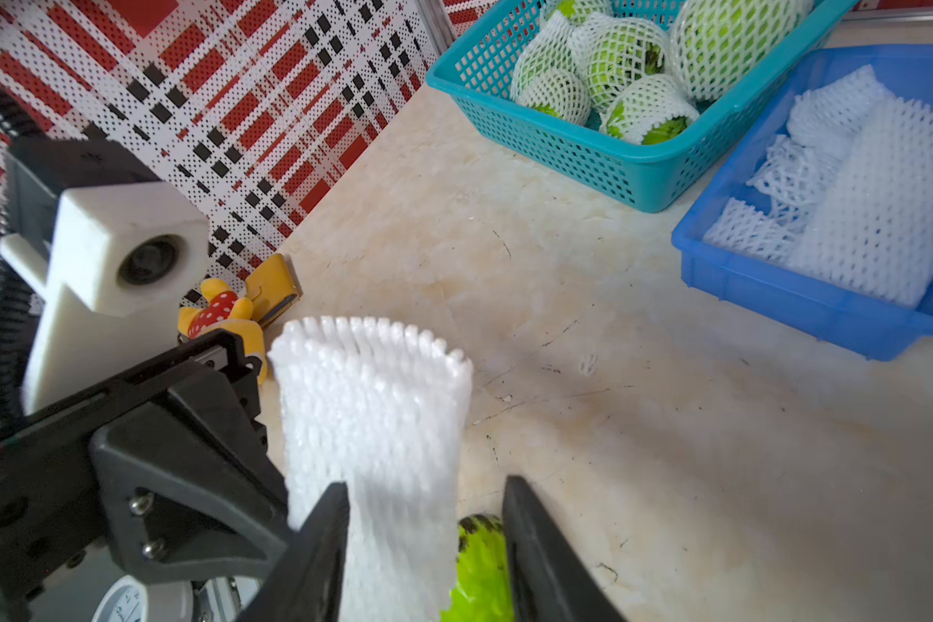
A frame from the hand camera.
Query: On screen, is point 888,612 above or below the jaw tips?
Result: Below.
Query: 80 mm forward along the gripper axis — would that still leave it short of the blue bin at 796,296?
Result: Yes.
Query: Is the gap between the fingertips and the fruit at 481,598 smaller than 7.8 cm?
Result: No.
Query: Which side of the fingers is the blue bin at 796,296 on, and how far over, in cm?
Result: 23.0 cm to the right.
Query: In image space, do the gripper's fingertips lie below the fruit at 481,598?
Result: No.
